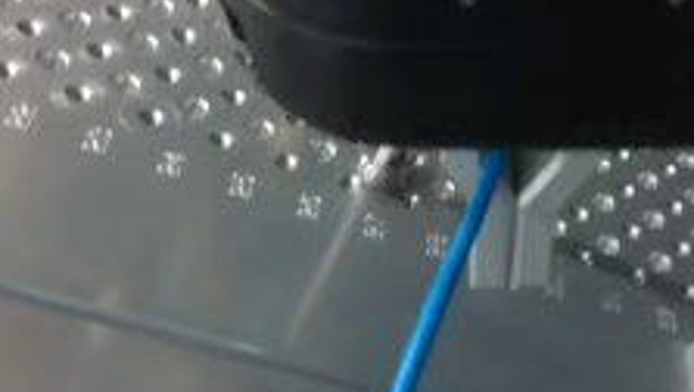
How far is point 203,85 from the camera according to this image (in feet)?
0.967

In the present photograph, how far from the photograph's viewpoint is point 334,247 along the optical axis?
0.268 m

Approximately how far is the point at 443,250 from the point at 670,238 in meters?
0.093

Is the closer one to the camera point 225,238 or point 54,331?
point 54,331

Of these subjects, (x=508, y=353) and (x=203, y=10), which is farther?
(x=203, y=10)

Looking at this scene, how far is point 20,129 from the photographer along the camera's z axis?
260mm

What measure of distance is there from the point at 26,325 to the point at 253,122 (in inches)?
3.80

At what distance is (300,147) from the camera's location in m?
0.291

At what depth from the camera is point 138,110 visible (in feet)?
0.915

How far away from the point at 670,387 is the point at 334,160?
4.82 inches

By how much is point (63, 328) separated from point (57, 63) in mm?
92

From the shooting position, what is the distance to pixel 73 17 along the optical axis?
0.298m

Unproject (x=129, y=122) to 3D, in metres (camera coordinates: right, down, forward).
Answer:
(-0.061, -0.020, 0.275)

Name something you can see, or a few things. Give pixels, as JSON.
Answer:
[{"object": "blue cable", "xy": [418, 362]}]

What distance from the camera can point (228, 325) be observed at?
0.240 m

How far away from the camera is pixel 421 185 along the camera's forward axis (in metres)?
0.297

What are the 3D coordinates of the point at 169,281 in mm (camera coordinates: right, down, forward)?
(-44, 22, 243)

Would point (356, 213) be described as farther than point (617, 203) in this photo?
No
